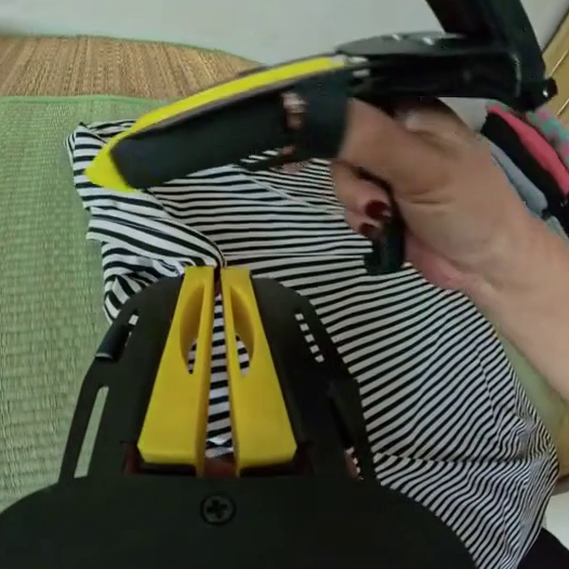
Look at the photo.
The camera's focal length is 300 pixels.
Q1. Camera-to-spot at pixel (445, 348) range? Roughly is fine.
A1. Approx. 412 millimetres

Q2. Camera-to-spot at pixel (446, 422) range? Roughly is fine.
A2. Approx. 342 millimetres

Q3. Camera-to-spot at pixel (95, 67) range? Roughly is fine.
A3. Approx. 371 millimetres

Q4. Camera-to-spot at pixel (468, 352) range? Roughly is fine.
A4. Approx. 443 millimetres

